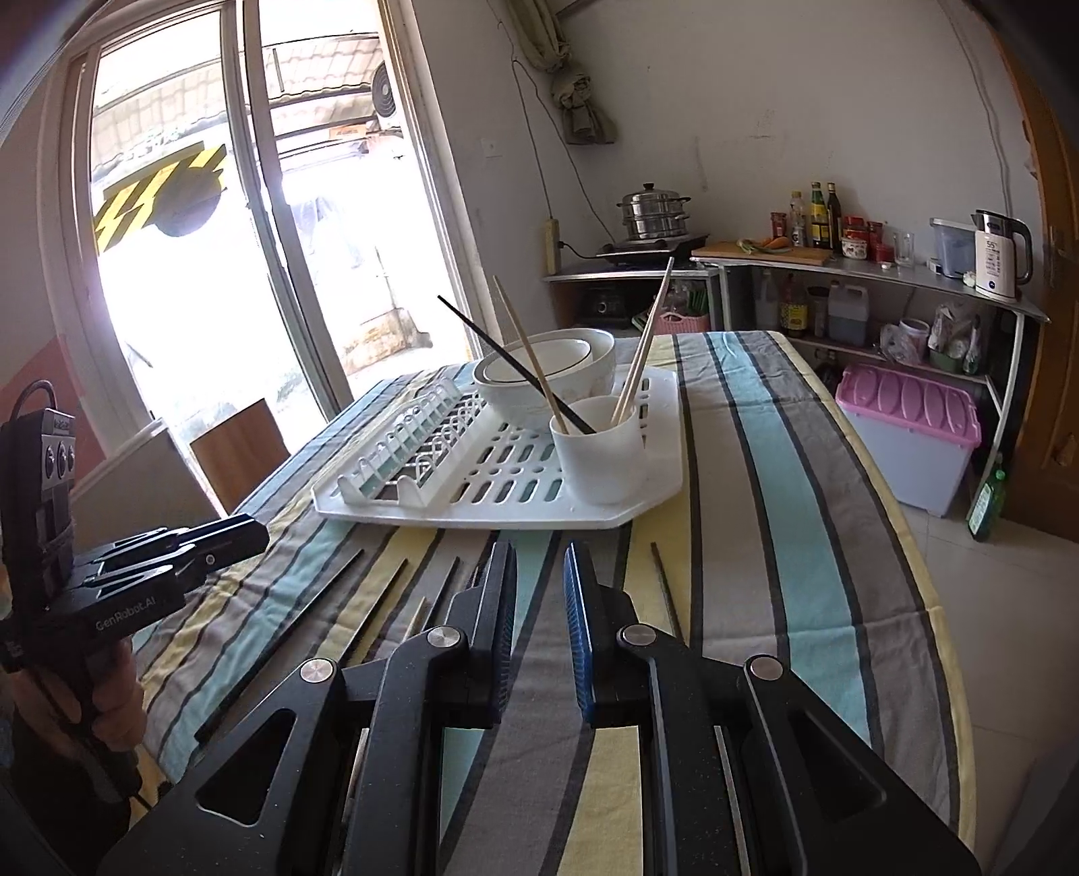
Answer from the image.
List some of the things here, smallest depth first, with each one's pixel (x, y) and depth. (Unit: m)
- white plastic cup: [607, 466], 0.296 m
- chopstick: [628, 393], 0.312 m
- white bowl: [520, 404], 0.394 m
- white dish rack: [443, 457], 0.448 m
- white bowl: [555, 356], 0.468 m
- wooden cutting board: [797, 255], 0.969 m
- dark glass bottle: [833, 207], 0.991 m
- dark glass bottle: [820, 232], 1.073 m
- clear plastic container: [848, 306], 1.075 m
- clear plastic container: [767, 312], 1.329 m
- pink basket: [667, 323], 1.356 m

